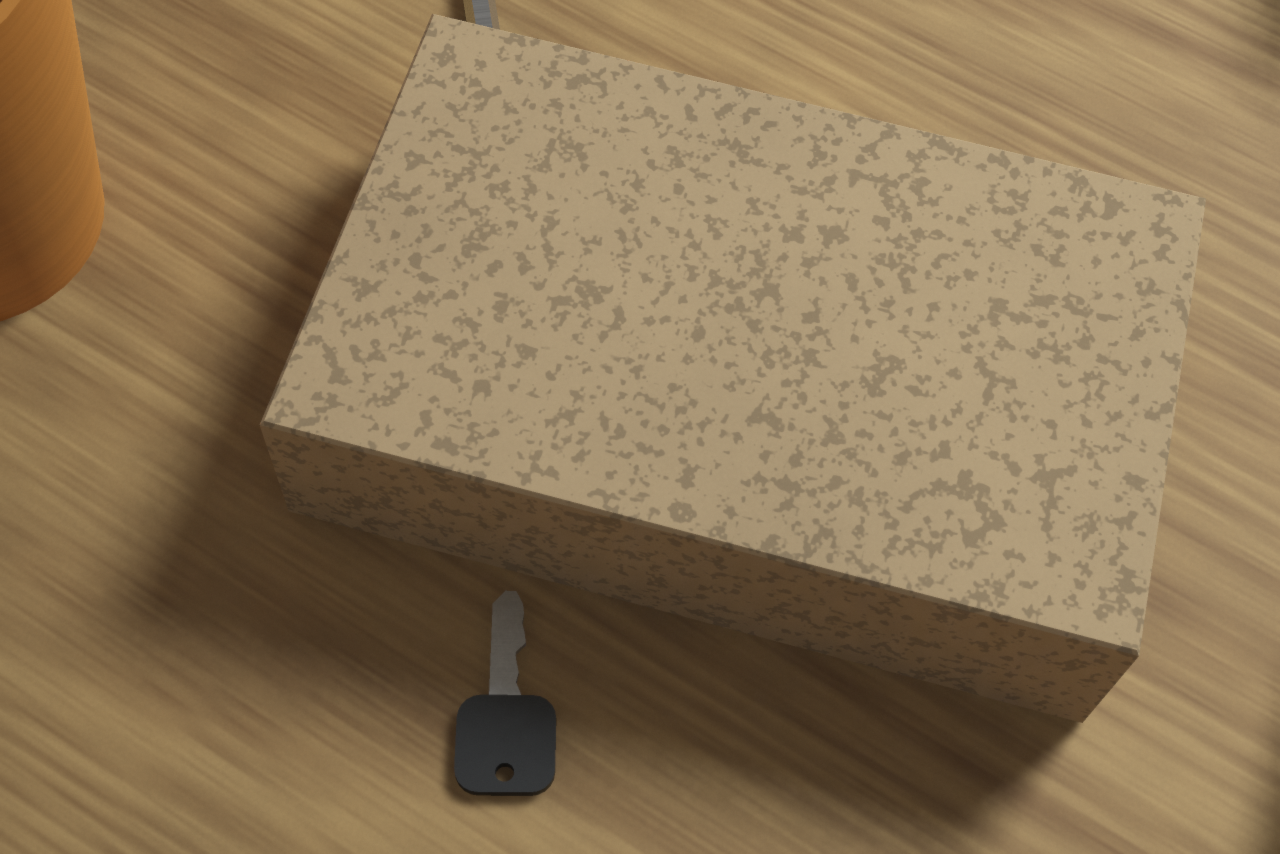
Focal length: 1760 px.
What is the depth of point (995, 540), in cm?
35.0
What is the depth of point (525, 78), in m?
0.398
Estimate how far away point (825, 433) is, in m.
0.359
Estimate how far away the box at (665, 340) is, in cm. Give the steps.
Real size ≈ 17.9 cm
Opposite edges: (330, 257), (1166, 466)
Size in the image = √((1166 - 330)² + (466 - 257)²) = 862 px
Distance from the camera = focal length × real size / size in the image = 1760 × 17.9 / 862 = 36.5 cm
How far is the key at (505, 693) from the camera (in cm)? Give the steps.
Real size ≈ 4.5 cm
Opposite edges: (505, 592), (505, 795)
Size in the image = 795 - 592 = 203 px
Distance from the camera = focal length × real size / size in the image = 1760 × 4.5 / 203 = 39.0 cm
